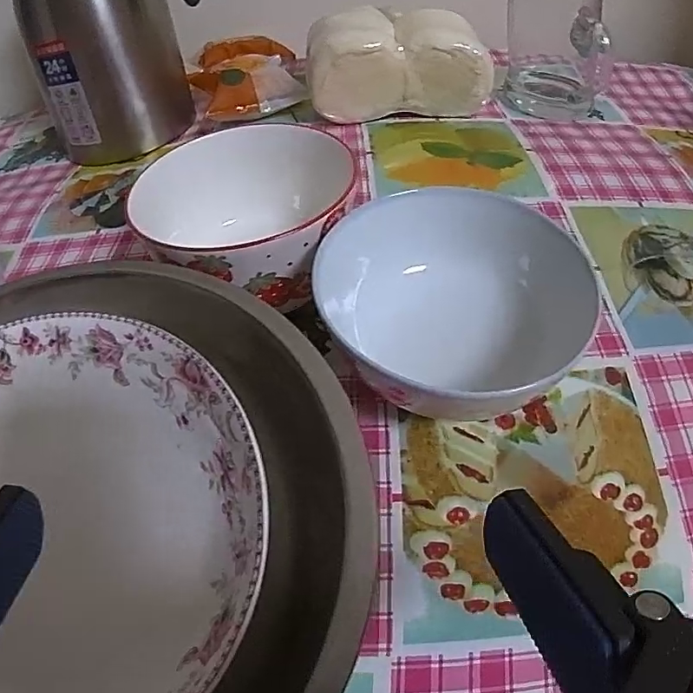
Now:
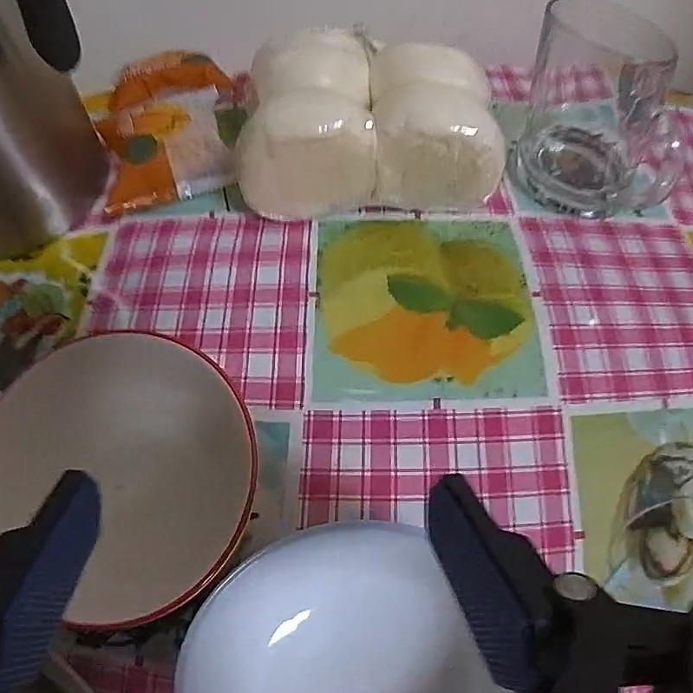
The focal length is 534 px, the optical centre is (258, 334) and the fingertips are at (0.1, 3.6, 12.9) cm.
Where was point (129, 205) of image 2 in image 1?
[223, 117]
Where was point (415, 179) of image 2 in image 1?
[432, 87]
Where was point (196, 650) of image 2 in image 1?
[326, 262]
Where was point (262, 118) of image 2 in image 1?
[326, 42]
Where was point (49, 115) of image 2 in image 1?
[160, 59]
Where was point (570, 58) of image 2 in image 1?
[529, 2]
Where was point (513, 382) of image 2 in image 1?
[522, 189]
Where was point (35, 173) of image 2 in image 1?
[145, 99]
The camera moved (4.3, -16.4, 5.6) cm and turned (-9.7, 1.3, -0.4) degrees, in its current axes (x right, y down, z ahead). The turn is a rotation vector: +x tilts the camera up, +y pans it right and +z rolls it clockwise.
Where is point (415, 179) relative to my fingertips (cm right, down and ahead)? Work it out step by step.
Match in image 1: (432, 87)
Lens distortion: too large to triangulate
Depth ≈ 26.9 cm
Right of the camera ≈ 8.4 cm
Down from the camera ≈ -8.3 cm
Offset = (right, down, depth) - fingertips = (8.4, -8.3, 26.9) - (0.1, 3.6, 12.9) = (8.3, -11.9, 14.0) cm
Is that point where the fingertips would close? no
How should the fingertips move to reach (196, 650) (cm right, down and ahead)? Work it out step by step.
Match in image 1: (326, 262)
Lens distortion: too large to triangulate
Depth ≈ 14.6 cm
Right of the camera ≈ -2.0 cm
Down from the camera ≈ 9.9 cm
Offset = (right, down, depth) - fingertips = (-2.0, 9.9, 14.6) - (0.1, 3.6, 12.9) = (-2.1, 6.3, 1.7) cm
Is that point where the fingertips would close? no
